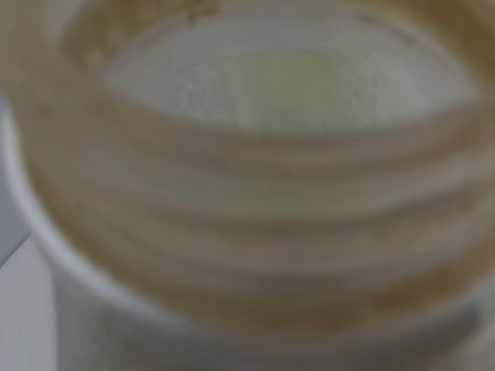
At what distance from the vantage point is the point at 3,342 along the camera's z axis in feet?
1.35

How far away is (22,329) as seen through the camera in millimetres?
399

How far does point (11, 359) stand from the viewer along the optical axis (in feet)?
1.30

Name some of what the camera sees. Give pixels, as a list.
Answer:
- bottle [276,196]

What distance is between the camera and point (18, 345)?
39.6cm

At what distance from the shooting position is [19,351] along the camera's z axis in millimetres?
391
